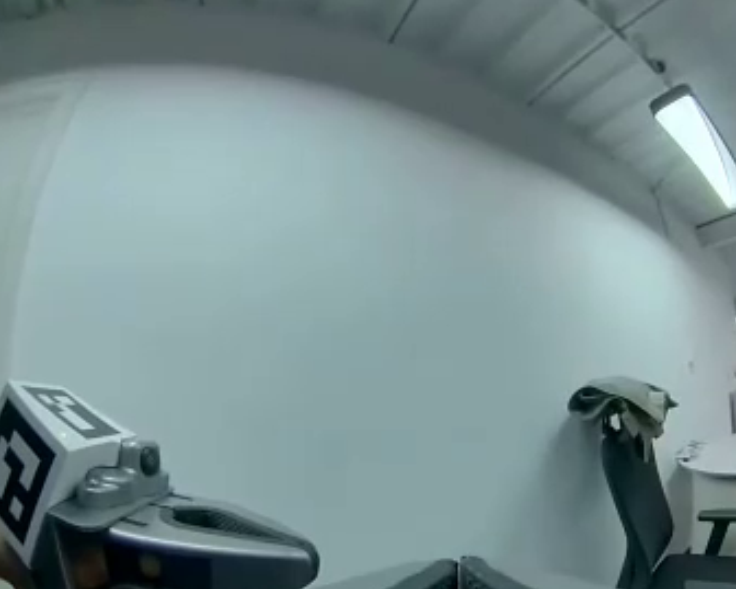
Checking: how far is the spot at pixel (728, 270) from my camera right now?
248.3 centimeters
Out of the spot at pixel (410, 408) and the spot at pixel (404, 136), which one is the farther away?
the spot at pixel (404, 136)
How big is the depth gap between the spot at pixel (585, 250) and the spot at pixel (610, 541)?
51.5 centimeters
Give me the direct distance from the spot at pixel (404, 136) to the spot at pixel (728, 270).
403.2 centimeters
